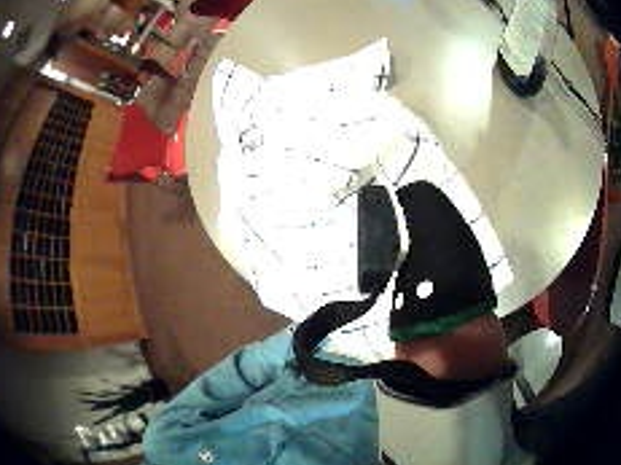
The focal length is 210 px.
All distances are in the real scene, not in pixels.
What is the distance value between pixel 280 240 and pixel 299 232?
32mm

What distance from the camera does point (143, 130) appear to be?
92.0 centimetres

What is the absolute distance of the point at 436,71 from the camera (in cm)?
19.8

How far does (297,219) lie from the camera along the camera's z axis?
0.916 ft

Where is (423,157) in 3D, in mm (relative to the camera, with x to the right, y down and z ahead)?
(129, -81, 209)

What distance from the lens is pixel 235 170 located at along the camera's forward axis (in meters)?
0.32

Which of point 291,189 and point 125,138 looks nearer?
point 291,189

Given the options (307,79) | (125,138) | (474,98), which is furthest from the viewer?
(125,138)

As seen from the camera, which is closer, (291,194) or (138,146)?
(291,194)

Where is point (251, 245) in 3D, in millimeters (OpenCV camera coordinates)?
(-89, 22, 312)

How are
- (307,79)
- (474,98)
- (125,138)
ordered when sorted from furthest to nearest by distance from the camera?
(125,138)
(307,79)
(474,98)

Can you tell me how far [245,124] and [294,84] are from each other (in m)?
0.10

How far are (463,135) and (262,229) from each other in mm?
295

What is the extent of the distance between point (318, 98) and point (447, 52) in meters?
0.20

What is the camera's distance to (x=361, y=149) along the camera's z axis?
0.788 ft

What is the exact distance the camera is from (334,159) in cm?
25.5

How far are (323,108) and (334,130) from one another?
0.04 metres

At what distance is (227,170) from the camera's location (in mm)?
326

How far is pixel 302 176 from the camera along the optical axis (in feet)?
0.90

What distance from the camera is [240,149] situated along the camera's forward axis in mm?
312

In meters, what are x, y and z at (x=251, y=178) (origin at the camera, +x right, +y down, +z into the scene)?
(-0.092, -0.082, 0.309)

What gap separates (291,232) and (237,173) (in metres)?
0.14

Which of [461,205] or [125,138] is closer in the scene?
[461,205]
